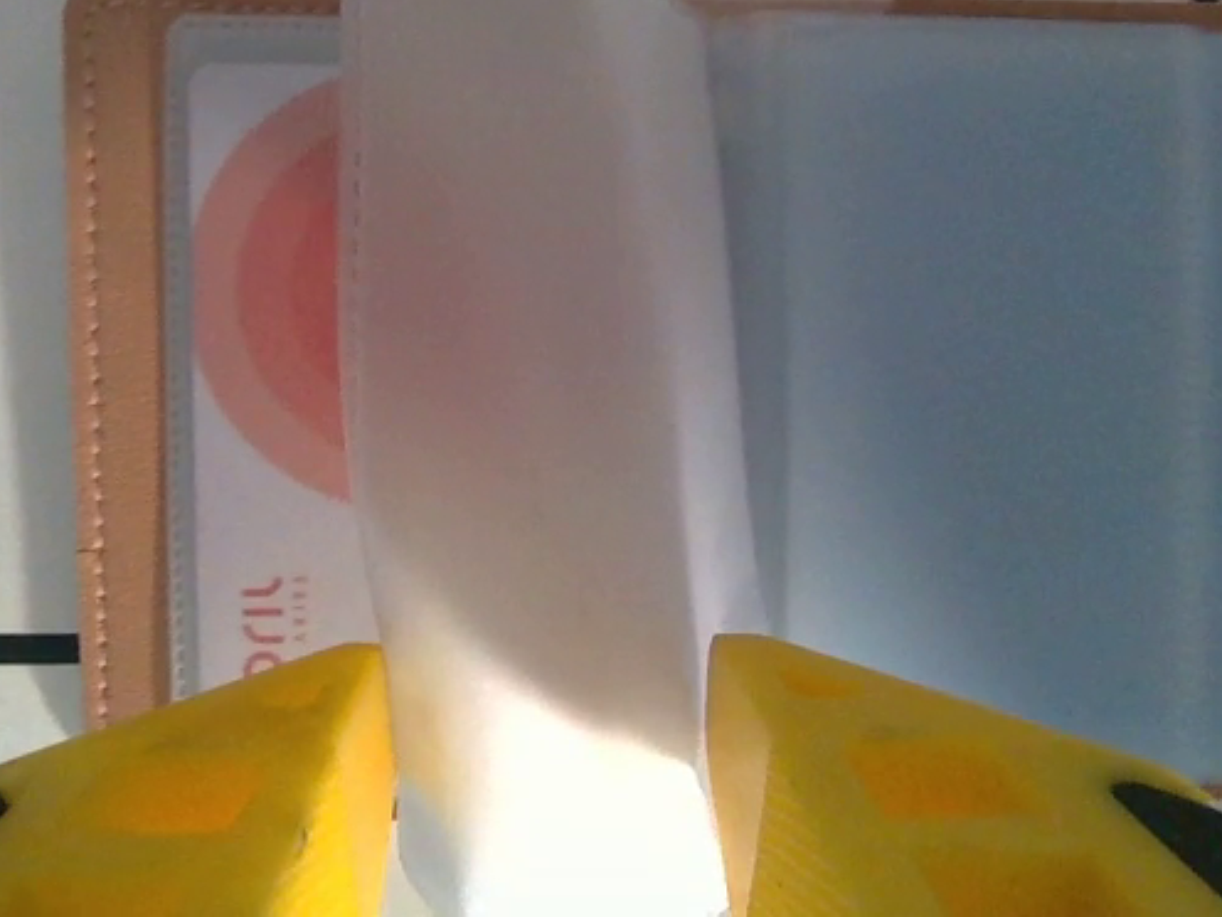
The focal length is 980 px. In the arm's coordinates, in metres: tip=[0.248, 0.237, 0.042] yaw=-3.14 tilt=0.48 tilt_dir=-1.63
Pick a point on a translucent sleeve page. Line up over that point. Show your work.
Translucent sleeve page: pixel (530, 301)
Where the gripper would land: (546, 658)
Gap right in the image ≈ 0.000 m
Gap up in the image ≈ 0.039 m
Image right, in the arm's axes = (cos(yaw), sin(yaw)) = (cos(-3.14), sin(-3.14)) = (-1.000, -0.002)
Image up, in the arm's axes = (-sin(yaw), cos(yaw)) = (0.002, -1.000)
Move = gap right × image right + gap up × image up = 0.000 × (-1.000, -0.002) + 0.039 × (0.002, -1.000) = (0.000, -0.039) m
New position = tip + move = (0.248, 0.237) + (0.000, -0.039) = (0.248, 0.198) m
Length of the move = √(0.000² + (-0.039)²) = 0.039 m
Already lined up (within 0.02 m)? 0.039 ≥ 0.02, so no
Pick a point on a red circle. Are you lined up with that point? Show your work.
Red circle: pixel (269, 326)
Where the gripper would land: (546, 658)
Gap right in the image ≈ -0.032 m
Gap up in the image ≈ 0.037 m
Image right, in the arm's axes = (cos(yaw), sin(yaw)) = (cos(-3.14), sin(-3.14)) = (-1.000, -0.002)
Image up, in the arm's axes = (-sin(yaw), cos(yaw)) = (0.002, -1.000)
Move = gap right × image right + gap up × image up = -0.032 × (-1.000, -0.002) + 0.037 × (0.002, -1.000) = (0.032, -0.037) m
New position = tip + move = (0.248, 0.237) + (0.032, -0.037) = (0.280, 0.200) m
Length of the move = √(0.032² + (-0.037)²) = 0.049 m
Lined up (within 0.02 m)? 0.049 ≥ 0.02, so no
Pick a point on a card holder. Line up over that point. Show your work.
Card holder: pixel (114, 348)
Where the gripper would land: (546, 658)
Gap right in the image ≈ -0.051 m
Gap up in the image ≈ 0.034 m
Image right, in the arm's axes = (cos(yaw), sin(yaw)) = (cos(-3.14), sin(-3.14)) = (-1.000, -0.002)
Image up, in the arm's axes = (-sin(yaw), cos(yaw)) = (0.002, -1.000)
Move = gap right × image right + gap up × image up = -0.051 × (-1.000, -0.002) + 0.034 × (0.002, -1.000) = (0.051, -0.034) m
New position = tip + move = (0.248, 0.237) + (0.051, -0.034) = (0.299, 0.203) m
Length of the move = √(0.051² + (-0.034)²) = 0.061 m
Already lined up (within 0.02 m)? 0.061 ≥ 0.02, so no
